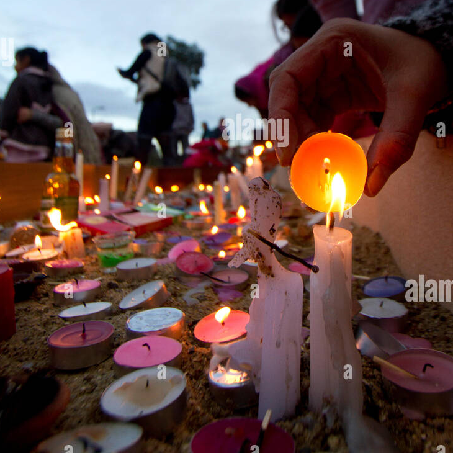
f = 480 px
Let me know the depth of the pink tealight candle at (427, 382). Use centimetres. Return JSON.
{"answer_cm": 20}
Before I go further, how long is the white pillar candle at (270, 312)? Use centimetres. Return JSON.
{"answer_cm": 10}
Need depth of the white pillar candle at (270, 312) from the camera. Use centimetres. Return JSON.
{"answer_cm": 19}
